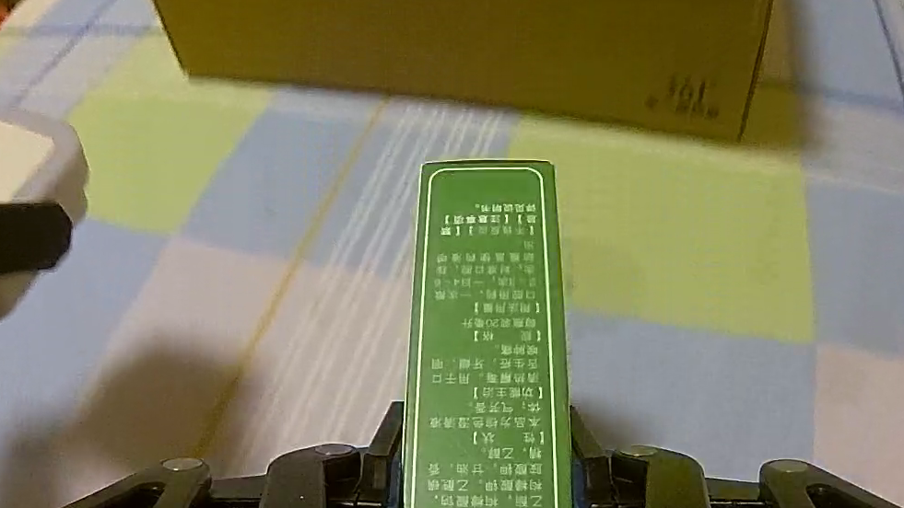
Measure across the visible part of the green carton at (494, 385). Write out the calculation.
Real size ≈ 2.7 cm
Opposite edges: (406, 385), (568, 385)
Size in the image = 568 - 406 = 162 px
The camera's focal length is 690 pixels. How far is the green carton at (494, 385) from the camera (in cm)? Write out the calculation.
Distance = focal length · real size / size in the image = 690 · 2.7 / 162 = 11.5 cm
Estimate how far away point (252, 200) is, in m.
0.329
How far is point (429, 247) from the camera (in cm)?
12.9
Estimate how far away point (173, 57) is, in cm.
42.3
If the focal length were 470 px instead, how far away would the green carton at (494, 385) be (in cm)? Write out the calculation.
Distance = focal length · real size / size in the image = 470 · 2.7 / 162 = 7.8 cm
